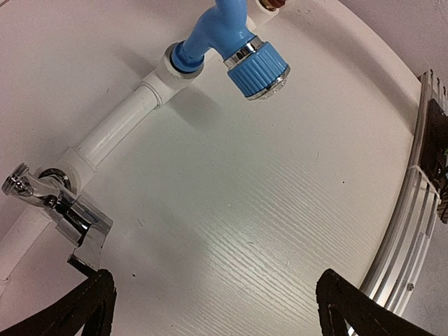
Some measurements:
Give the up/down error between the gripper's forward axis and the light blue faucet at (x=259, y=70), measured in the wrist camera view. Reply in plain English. In the wrist view, the vertical jog that puts the tool tip in line with the light blue faucet at (x=259, y=70) is 3.1 inches up.
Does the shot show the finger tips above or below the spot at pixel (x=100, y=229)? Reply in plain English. The finger tips appear below the spot at pixel (x=100, y=229) in the shot.
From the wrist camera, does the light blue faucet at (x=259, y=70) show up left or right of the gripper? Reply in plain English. Relative to the end effector, the light blue faucet at (x=259, y=70) falls on the right.
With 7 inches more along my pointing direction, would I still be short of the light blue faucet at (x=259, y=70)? nope
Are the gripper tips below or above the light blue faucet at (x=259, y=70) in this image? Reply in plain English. In the image, the gripper tips are below the light blue faucet at (x=259, y=70).
